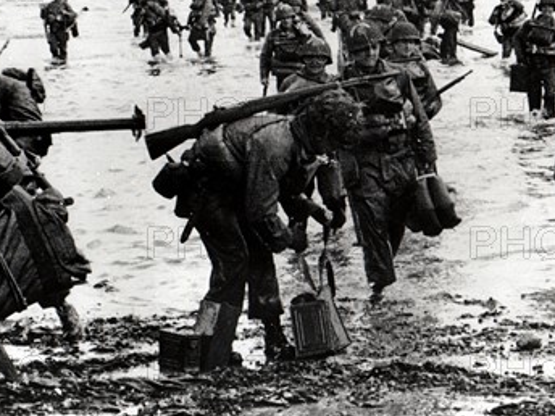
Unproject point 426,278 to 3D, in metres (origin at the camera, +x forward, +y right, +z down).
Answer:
(9.74, 1.14, 0.53)

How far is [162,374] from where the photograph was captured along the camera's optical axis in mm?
7271

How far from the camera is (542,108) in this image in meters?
19.9

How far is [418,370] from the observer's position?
23.4ft

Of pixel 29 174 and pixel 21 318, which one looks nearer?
pixel 29 174

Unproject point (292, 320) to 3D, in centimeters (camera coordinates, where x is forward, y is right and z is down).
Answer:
(730, 9, 64)

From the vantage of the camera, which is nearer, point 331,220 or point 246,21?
point 331,220

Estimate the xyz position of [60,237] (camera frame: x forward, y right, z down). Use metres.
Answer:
(4.14, -0.70, 0.10)

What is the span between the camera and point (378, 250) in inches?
351

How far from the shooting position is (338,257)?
1065 centimetres

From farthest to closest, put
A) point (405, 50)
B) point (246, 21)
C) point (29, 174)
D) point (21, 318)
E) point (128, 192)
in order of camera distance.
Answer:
point (246, 21) → point (128, 192) → point (405, 50) → point (21, 318) → point (29, 174)

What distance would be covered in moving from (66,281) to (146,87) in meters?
19.8

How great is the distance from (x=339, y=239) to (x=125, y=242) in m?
1.90

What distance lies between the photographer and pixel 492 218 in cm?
1177

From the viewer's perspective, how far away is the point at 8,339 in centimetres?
818

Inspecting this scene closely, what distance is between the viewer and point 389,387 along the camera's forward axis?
6.82m

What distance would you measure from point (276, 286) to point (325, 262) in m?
0.32

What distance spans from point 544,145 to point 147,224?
6.06m

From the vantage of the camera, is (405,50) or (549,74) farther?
(549,74)

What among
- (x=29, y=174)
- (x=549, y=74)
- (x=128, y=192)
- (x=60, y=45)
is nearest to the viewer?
(x=29, y=174)

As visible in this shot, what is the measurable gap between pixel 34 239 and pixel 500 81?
2070cm

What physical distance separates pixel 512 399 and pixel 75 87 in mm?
18063

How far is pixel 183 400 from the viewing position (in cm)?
675
